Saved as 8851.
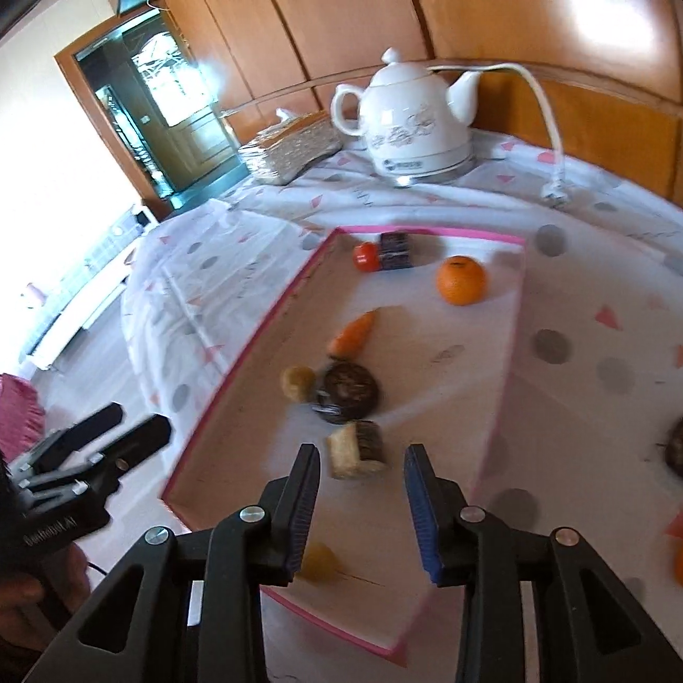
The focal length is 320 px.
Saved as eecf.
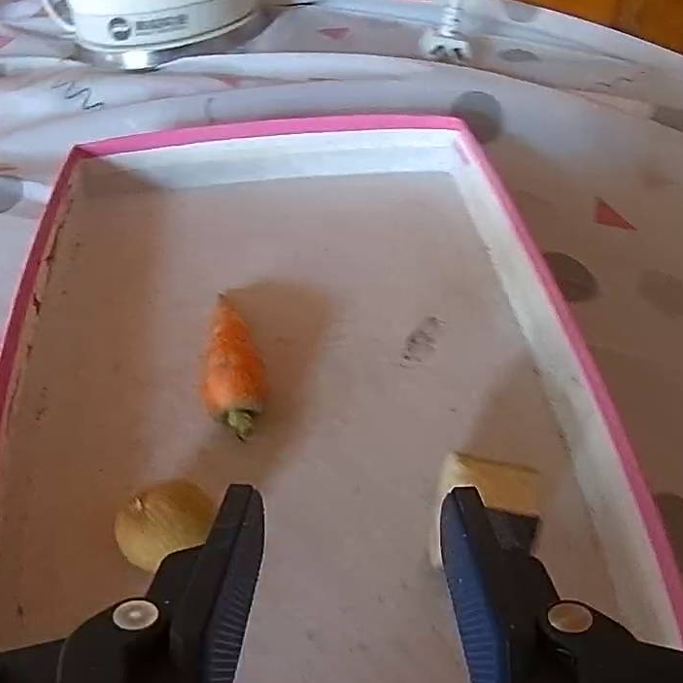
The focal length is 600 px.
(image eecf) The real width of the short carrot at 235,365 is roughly 20 mm.
